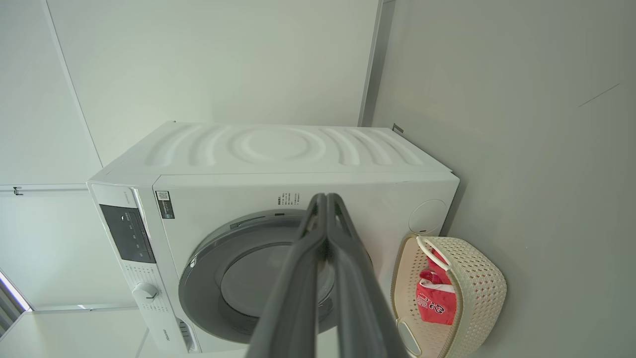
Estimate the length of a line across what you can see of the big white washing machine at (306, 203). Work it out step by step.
Real size ≈ 73.1 cm
Edges: (119, 261), (439, 163)
Size in pixels = sqrt((439 - 119)^2 + (261 - 163)^2) = 335 px
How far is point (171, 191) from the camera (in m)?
0.436
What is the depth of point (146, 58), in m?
0.764
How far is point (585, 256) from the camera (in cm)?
32.7
